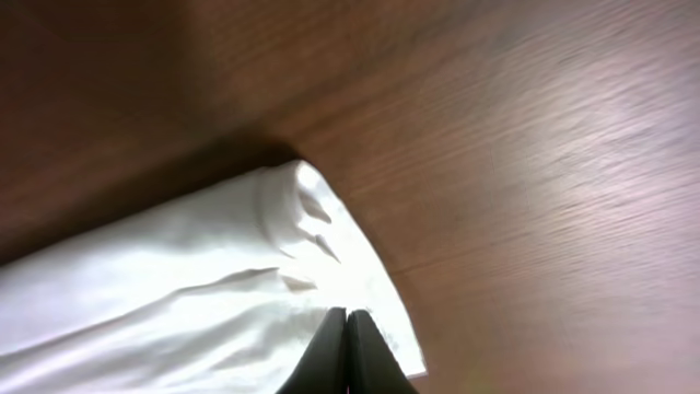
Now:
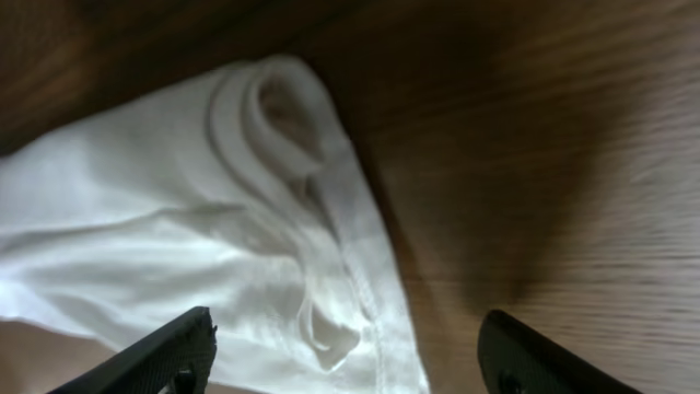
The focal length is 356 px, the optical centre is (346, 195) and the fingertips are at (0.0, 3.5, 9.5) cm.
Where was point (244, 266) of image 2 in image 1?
[264, 310]
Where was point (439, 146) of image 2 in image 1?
[399, 190]
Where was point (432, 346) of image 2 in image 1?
[416, 314]
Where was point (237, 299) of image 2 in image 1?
[263, 336]
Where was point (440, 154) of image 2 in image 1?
[400, 195]
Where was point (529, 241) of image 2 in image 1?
[465, 229]
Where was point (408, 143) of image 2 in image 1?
[379, 193]
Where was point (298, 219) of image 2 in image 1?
[319, 260]
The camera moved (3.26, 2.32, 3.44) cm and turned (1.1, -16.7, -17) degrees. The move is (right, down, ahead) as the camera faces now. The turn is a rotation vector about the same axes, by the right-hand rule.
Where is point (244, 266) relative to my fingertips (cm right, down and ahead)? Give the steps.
Same point in image 1: (264, 310)
Lens distortion: small
Corrected for the turn = (264, 310) rotated by (-1.1, 16.7, 17) degrees = (338, 300)
Disparity in x = 338 - 244 = 94 px
Pixels from centre = 338 - 346 = -8 px
Depth = (focal length * move right - pixels from centre * move ahead) / disparity = (356 * 3.26 - (-8) * 3.44) / 94 = (1160.56 - (-27.52)) / 94 = 1188.08 / 94 = 12.6 cm
Right of the camera = (x - centre x) * depth / focal length = (244 - 346) * 12.6 / 356 = -3.6 cm
Down from the camera = (y - centre y) * depth / focal length = (266 - 195) * 12.6 / 356 = 2.5 cm
From the fingertips = (right, down, depth) - fingertips = (-3.6, 2.5, 12.6) - (0.0, 3.5, 9.5) = (-3.6, -1.0, 3.1) cm
Is that point where the fingertips would close? no
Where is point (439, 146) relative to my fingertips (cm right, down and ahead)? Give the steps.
Same point in image 1: (399, 190)
Lens distortion: small
Corrected for the turn = (399, 190) rotated by (-1.1, 16.7, 17) degrees = (510, 230)
Disparity in y = 230 - 146 = 84 px
Pixels from centre = 230 - 195 = 35 px
Depth = (focal length * move down - pixels from centre * move ahead) / disparity = (356 * 2.32 - 35 * 3.44) / 84 = (825.92 - 120.4) / 84 = 705.52 / 84 = 8.4 cm
Right of the camera = (x - centre x) * depth / focal length = (439 - 346) * 8.4 / 356 = 2.2 cm
Down from the camera = (y - centre y) * depth / focal length = (146 - 195) * 8.4 / 356 = -1.2 cm
From the fingertips = (right, down, depth) - fingertips = (2.2, -1.2, 8.4) - (0.0, 3.5, 9.5) = (2.2, -4.7, -1.1) cm
Is that point where the fingertips would close? no
